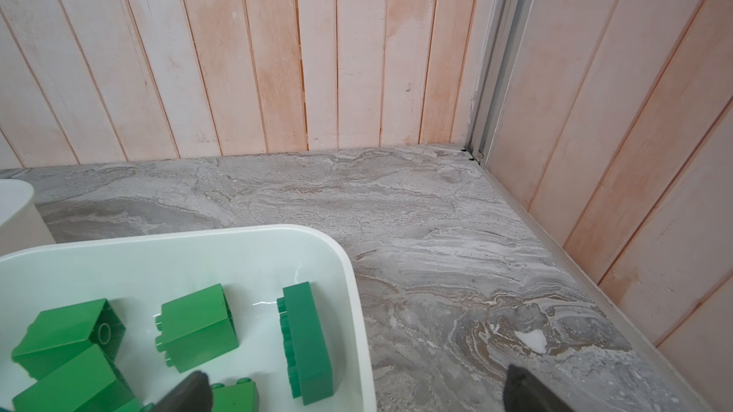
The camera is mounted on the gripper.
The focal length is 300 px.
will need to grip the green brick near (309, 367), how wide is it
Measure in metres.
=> About 0.026 m.
